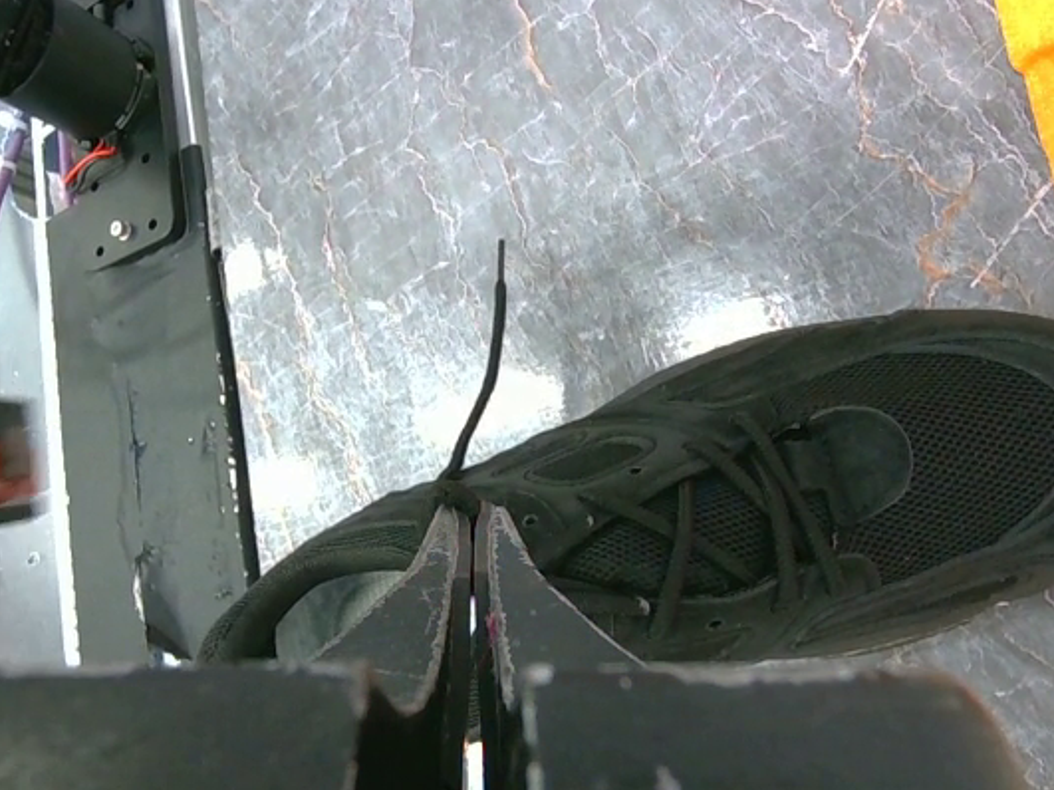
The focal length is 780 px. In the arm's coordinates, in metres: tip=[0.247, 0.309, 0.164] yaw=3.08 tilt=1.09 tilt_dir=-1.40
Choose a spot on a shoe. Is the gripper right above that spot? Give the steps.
Shoe: pixel (840, 487)
Spot straight below the gripper: (557, 533)
Gap right in the image ≈ 0.066 m
Gap up in the image ≈ 0.010 m
Image right, in the arm's axes = (cos(yaw), sin(yaw)) = (cos(3.08), sin(3.08)) = (-0.998, 0.062)
Image up, in the arm's axes = (-sin(yaw), cos(yaw)) = (-0.062, -0.998)
Move = gap right · image right + gap up · image up = 0.066 · (-0.998, 0.062) + 0.010 · (-0.062, -0.998) = (-0.066, -0.006) m
Target = tip + move = (0.247, 0.309) + (-0.066, -0.006) = (0.181, 0.303) m
Distance to move = √((-0.066)² + (-0.006)²) = 0.066 m
Lined up (within 0.02 m)? 0.066 ≥ 0.02, so no
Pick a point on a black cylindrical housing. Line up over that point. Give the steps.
Black cylindrical housing: pixel (82, 74)
Spot straight below the gripper: (557, 533)
Gap right in the image ≈ -0.263 m
Gap up in the image ≈ 0.234 m
Image right, in the arm's axes = (cos(yaw), sin(yaw)) = (cos(3.08), sin(3.08)) = (-0.998, 0.062)
Image up, in the arm's axes = (-sin(yaw), cos(yaw)) = (-0.062, -0.998)
Move = gap right · image right + gap up · image up = -0.263 · (-0.998, 0.062) + 0.234 · (-0.062, -0.998) = (0.248, -0.250) m
Target = tip + move = (0.247, 0.309) + (0.248, -0.250) = (0.495, 0.059) m
Distance to move = √(0.248² + (-0.250)²) = 0.352 m
Lined up already (within 0.02 m)? 0.352 ≥ 0.02, so no
